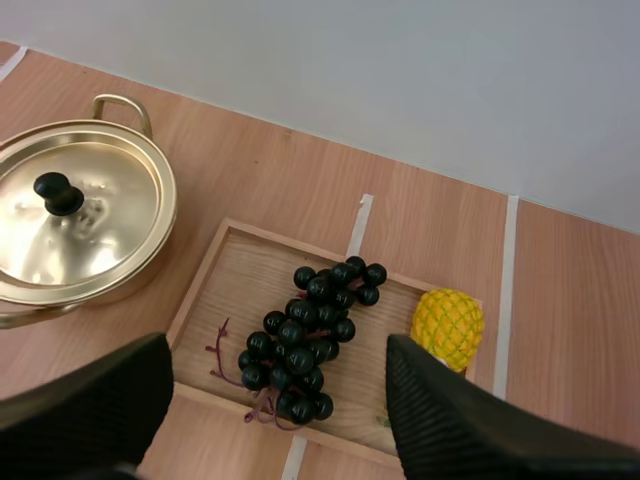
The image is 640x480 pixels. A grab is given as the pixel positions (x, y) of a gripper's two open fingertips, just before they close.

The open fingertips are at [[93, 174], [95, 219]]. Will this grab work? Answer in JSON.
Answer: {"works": false, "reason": "slips"}

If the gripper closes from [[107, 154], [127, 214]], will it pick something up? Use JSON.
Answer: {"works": false, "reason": "misses"}

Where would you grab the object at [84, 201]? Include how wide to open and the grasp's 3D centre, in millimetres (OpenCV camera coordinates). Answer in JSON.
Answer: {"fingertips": [[38, 223], [91, 182]], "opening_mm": 49, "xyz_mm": [-204, -33, 305]}

